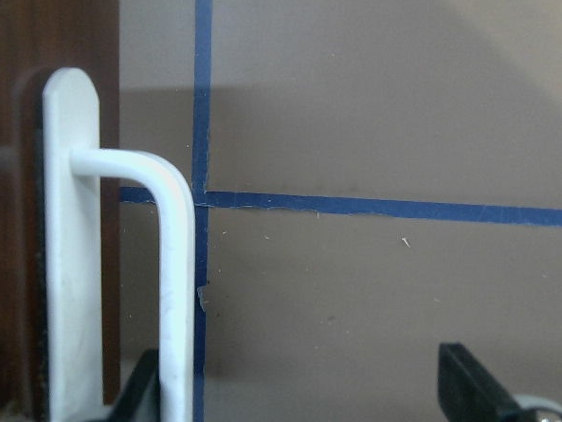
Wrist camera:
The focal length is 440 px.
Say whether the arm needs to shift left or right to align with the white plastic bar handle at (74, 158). Left.
